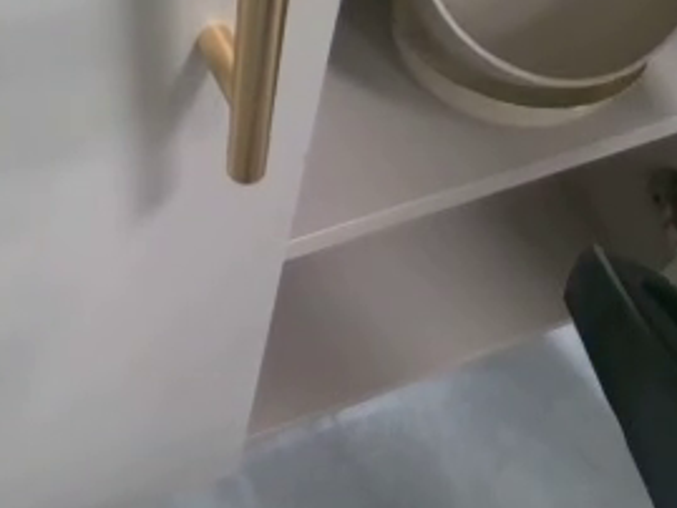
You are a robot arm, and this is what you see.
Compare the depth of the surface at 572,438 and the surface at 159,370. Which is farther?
the surface at 572,438
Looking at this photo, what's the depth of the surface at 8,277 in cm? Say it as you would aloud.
twenty-six centimetres
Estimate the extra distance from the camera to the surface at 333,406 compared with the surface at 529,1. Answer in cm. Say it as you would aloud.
seventeen centimetres
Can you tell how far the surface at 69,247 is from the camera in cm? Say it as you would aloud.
twenty-six centimetres
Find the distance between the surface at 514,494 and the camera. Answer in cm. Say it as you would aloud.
seventy-seven centimetres
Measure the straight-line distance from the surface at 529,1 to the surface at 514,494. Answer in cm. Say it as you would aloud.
forty-six centimetres
